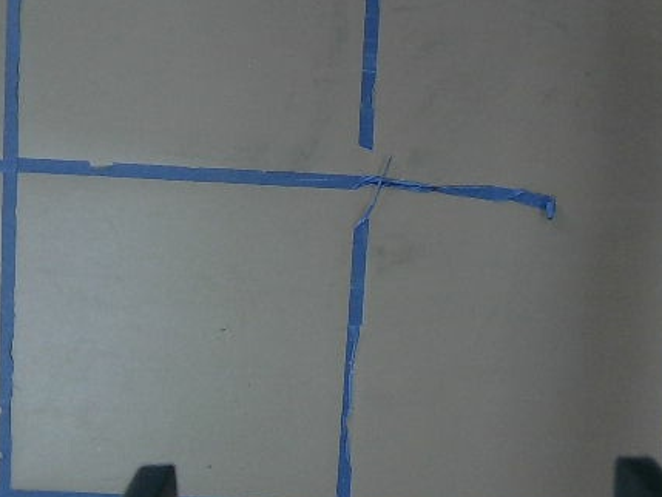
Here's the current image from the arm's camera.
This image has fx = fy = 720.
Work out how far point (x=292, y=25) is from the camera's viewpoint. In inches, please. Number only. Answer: 18.9
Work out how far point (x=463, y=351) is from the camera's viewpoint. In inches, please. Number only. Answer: 20.0
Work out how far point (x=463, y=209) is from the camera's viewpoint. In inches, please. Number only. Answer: 19.5
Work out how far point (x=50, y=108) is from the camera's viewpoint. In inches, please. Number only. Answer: 19.1
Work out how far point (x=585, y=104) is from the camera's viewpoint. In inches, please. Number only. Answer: 19.2
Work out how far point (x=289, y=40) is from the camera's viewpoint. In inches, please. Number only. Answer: 18.9
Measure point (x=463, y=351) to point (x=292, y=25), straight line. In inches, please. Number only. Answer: 10.0
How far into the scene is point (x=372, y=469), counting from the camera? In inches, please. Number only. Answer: 20.4
